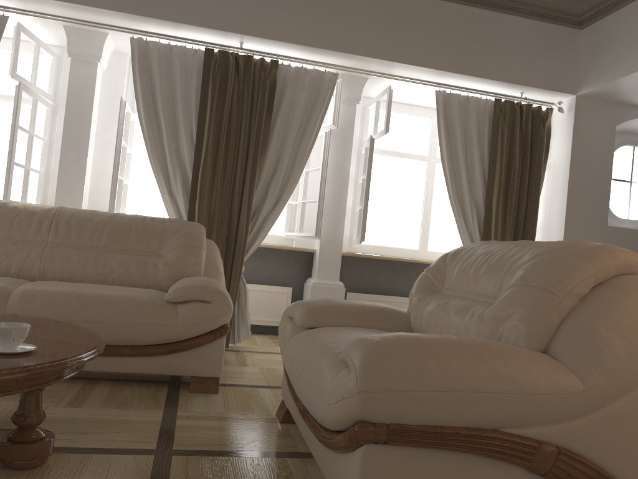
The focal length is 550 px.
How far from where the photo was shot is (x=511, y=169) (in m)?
4.60

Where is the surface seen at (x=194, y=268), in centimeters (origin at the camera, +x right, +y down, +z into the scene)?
(-75, 17, 332)

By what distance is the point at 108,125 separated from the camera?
15.4 feet

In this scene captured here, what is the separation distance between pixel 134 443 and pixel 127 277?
4.42 ft

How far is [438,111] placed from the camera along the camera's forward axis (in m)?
4.56

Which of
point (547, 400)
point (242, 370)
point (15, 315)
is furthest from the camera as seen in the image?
point (242, 370)

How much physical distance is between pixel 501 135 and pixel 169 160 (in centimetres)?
267

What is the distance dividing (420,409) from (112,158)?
4020mm

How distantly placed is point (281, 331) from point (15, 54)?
310 cm

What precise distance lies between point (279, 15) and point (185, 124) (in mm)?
1065

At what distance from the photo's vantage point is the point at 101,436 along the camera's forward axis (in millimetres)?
2074

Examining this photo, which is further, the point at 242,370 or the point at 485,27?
the point at 485,27

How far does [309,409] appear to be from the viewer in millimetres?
1810

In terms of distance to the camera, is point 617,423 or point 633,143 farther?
point 633,143

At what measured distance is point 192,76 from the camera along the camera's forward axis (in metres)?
4.14

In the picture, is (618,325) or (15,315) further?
(15,315)

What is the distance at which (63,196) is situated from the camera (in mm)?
4272

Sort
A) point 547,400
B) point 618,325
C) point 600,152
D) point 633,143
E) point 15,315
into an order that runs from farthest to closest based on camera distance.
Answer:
point 633,143 > point 600,152 > point 15,315 > point 618,325 > point 547,400

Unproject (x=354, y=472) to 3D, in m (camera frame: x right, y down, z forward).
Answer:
(0.09, 0.60, 1.42)

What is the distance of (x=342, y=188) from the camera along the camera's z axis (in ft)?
15.6

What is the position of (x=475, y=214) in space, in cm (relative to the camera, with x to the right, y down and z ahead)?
(130, -21, 461)

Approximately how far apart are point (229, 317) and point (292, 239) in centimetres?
236

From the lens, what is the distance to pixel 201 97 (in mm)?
4088
